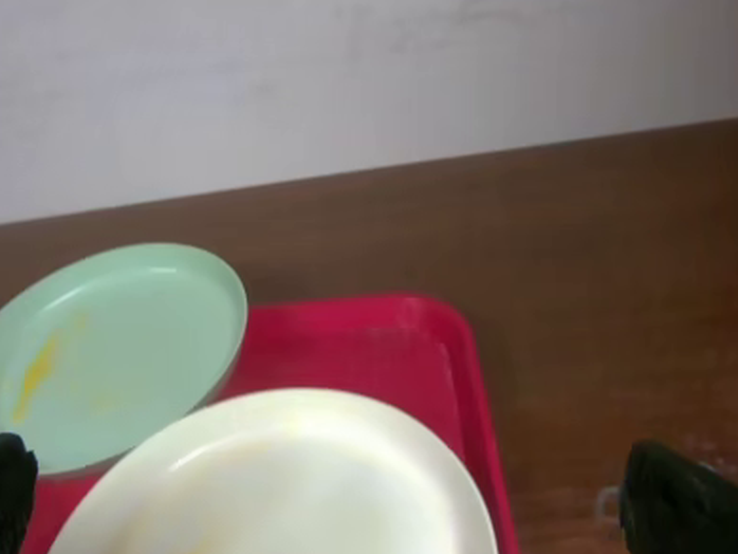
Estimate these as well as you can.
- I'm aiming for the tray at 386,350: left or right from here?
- right
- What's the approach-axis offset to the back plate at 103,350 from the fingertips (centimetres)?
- 26.5 centimetres
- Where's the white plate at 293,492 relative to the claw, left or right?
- left
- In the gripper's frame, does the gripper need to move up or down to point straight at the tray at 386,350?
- down
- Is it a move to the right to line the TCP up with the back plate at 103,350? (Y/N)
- N
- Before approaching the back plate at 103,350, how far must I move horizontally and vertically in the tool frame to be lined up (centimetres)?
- left: 14.6 centimetres; down: 16.1 centimetres
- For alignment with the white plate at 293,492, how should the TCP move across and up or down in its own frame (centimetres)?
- left: 1.5 centimetres; down: 15.6 centimetres
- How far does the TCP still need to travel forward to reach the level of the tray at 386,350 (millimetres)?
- 244 millimetres
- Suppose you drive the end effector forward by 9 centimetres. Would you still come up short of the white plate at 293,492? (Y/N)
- Y
